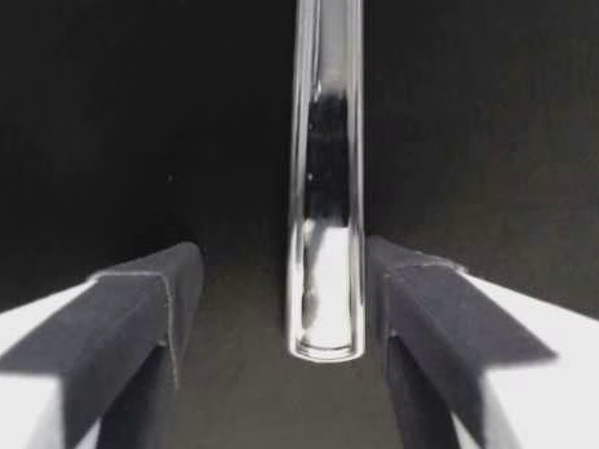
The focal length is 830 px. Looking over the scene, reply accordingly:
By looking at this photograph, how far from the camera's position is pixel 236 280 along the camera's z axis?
0.162 m

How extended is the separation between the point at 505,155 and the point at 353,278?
0.131 feet

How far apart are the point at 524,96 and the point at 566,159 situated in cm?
1.7

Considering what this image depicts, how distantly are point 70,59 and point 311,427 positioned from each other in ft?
0.300

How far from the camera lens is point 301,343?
16.1 cm

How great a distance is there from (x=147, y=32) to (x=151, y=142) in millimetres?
20

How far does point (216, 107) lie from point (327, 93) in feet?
0.066

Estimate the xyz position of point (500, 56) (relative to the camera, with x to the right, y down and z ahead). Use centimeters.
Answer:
(3.7, -3.1, 15.4)

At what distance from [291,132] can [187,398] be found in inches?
2.37

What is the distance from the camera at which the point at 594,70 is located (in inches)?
6.21

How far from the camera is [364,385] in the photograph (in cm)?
17.6

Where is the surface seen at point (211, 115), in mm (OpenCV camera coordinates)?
(-16, -20, 149)

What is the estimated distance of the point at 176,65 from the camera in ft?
0.473

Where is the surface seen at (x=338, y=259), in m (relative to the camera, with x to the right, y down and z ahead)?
(0.007, 0.006, 0.150)

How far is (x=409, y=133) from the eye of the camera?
0.156 m

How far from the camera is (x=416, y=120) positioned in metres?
0.156

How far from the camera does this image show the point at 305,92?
0.146 metres

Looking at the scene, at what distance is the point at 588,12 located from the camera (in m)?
0.153
